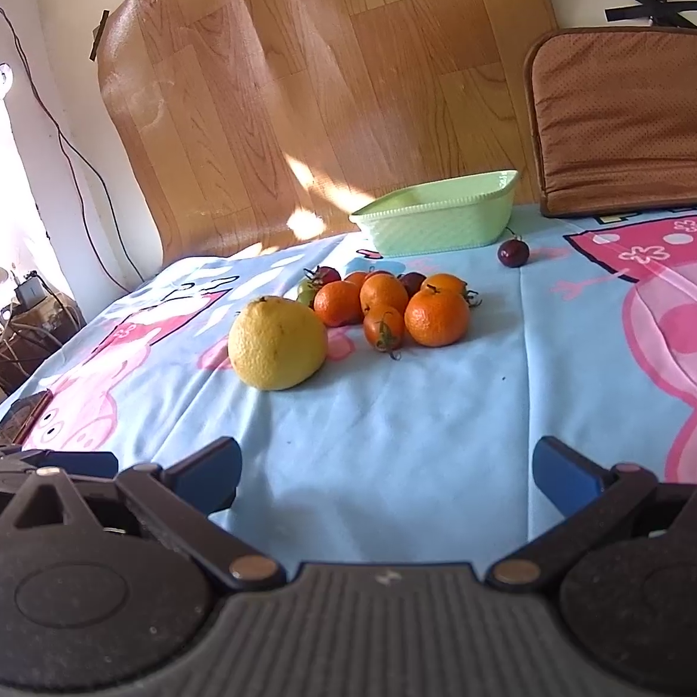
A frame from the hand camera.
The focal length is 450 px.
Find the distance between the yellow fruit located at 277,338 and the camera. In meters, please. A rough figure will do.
0.27 meters
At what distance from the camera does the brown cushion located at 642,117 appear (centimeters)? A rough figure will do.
46 centimeters
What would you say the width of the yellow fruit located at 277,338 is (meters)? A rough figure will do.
0.06 meters
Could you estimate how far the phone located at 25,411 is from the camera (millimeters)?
376 millimeters
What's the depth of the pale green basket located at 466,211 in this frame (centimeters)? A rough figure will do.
40 centimeters
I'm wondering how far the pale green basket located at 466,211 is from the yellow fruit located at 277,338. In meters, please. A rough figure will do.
0.23 meters
